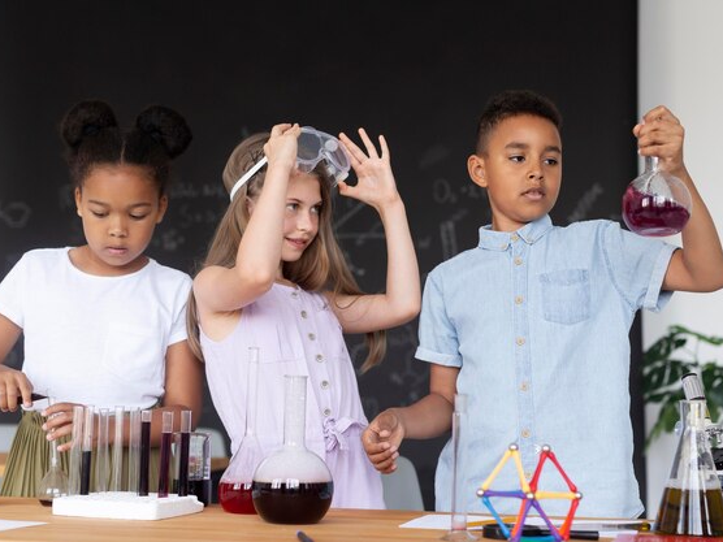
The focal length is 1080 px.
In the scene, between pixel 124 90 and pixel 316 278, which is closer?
pixel 316 278

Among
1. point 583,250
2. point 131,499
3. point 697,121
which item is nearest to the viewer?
point 131,499

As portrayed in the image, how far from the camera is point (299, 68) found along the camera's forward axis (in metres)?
4.58

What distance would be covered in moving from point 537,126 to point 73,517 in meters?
1.27

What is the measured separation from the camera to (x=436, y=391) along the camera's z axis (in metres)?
2.34

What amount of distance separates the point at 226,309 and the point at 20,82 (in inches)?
119

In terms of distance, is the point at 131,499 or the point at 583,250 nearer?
the point at 131,499

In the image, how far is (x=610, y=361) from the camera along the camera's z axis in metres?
2.18

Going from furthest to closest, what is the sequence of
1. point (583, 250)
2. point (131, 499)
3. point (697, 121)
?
point (697, 121) → point (583, 250) → point (131, 499)

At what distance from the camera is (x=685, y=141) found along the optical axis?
13.9ft

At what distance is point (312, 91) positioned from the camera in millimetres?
4537

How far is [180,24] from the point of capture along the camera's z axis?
4679mm

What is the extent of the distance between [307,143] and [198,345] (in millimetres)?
503

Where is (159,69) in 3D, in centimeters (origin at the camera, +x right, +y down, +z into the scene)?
(-87, -87, 468)

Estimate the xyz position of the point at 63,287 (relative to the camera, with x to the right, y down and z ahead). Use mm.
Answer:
(-681, 39, 2478)

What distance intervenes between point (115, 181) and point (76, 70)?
2.51 metres

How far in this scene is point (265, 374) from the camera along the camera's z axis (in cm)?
203

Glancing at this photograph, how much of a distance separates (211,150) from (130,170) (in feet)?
7.10

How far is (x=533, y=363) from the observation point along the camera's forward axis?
2.17m

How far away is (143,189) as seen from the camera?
2.41 m

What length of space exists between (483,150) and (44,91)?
285cm

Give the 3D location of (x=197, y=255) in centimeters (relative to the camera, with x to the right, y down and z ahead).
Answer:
(-68, -6, 448)
